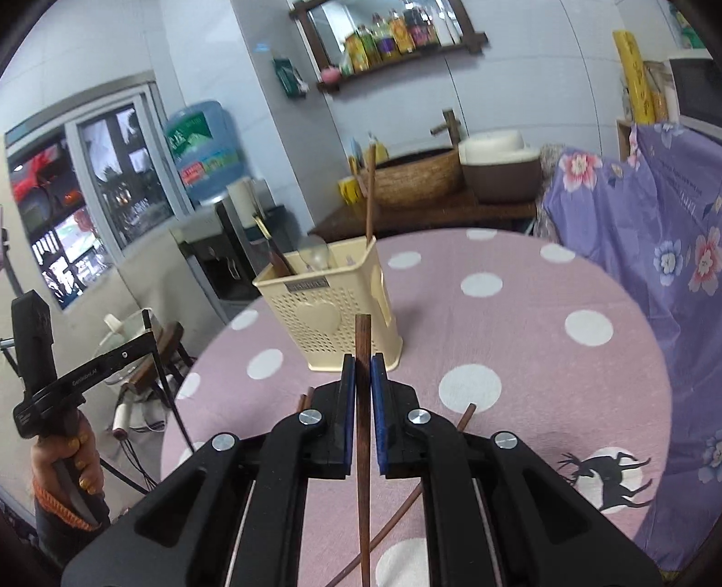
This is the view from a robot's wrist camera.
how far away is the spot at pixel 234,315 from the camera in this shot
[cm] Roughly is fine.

~121 centimeters

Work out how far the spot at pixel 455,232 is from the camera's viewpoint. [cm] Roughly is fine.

~61 centimeters

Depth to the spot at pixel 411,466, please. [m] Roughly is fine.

~0.06 meters

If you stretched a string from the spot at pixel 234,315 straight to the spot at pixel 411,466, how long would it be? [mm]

~1291 millimeters

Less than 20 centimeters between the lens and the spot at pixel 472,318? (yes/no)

no

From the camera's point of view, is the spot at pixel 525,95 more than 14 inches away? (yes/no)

yes

